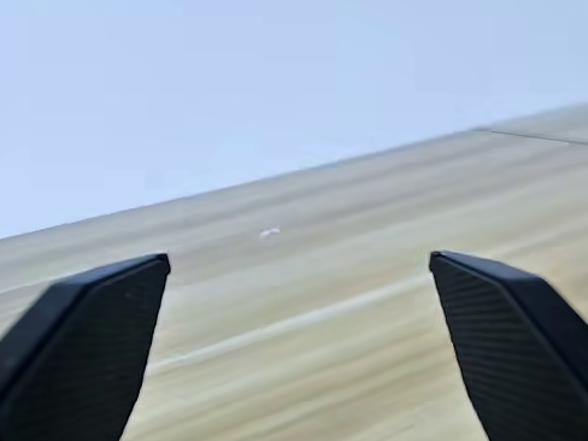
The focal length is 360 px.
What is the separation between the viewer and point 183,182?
2.201 ft

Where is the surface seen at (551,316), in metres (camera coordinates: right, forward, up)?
(0.043, 0.063, -0.016)

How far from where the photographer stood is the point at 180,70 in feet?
1.995

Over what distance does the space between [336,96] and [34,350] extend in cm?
71.3

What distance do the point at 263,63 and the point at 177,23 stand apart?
0.148 m

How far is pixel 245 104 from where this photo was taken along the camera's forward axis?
657 millimetres

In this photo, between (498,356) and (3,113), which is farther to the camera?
(3,113)

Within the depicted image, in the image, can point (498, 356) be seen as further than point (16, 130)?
No

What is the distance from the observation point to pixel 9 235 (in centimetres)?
61.4

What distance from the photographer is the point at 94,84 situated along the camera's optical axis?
0.577m

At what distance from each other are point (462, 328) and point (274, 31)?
64.8 cm

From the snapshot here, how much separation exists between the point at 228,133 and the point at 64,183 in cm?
29.7

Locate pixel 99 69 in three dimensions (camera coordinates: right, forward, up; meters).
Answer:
(-0.307, 0.573, 0.237)

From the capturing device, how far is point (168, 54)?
0.596 metres

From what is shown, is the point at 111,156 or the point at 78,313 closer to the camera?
the point at 78,313

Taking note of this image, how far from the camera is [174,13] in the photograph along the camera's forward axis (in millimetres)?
580

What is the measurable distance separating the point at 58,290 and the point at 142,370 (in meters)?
0.031

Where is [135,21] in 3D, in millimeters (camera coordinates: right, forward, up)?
(-244, 567, 305)

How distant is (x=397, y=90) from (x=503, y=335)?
0.745 metres

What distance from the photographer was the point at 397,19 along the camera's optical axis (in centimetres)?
69.8

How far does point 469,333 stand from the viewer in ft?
0.275
